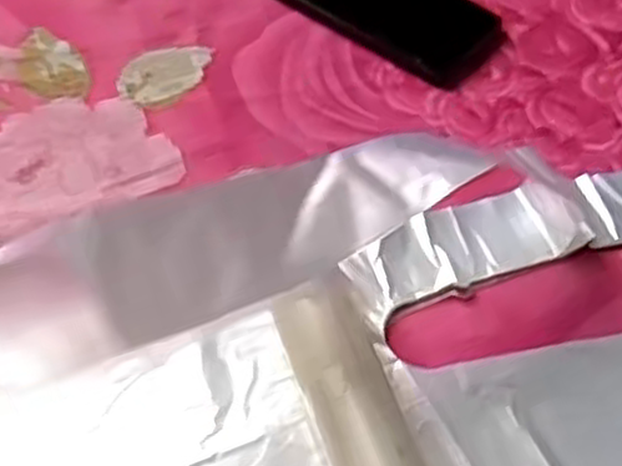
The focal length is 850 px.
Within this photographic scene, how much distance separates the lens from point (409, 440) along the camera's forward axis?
0.362 m

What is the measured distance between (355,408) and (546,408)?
3.94 inches

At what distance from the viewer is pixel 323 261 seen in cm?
36.0

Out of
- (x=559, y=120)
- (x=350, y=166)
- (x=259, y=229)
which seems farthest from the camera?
(x=559, y=120)

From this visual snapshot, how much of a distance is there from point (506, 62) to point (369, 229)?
0.819ft

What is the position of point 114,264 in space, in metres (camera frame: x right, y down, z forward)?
(-0.066, 0.011, 0.295)

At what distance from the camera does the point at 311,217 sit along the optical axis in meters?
0.369

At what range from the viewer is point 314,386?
38.4 centimetres

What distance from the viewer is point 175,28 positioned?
0.576 m

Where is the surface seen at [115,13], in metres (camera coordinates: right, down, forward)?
(-0.127, -0.142, 0.587)

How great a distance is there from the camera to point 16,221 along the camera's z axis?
0.474 m

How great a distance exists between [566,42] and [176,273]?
37.5 cm

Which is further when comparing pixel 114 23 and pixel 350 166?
pixel 114 23

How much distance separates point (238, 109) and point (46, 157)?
4.50 inches

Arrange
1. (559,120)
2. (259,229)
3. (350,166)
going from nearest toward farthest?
1. (259,229)
2. (350,166)
3. (559,120)

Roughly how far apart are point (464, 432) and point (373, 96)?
0.233 metres

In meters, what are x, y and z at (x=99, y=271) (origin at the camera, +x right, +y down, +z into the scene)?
(-0.070, 0.013, 0.289)

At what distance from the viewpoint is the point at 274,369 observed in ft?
1.363

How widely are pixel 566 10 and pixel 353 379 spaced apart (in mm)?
347

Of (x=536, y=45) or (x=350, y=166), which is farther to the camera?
(x=536, y=45)

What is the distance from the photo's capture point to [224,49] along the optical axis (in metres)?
0.564

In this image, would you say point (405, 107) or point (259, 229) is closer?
point (259, 229)

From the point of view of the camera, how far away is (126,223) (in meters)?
0.309
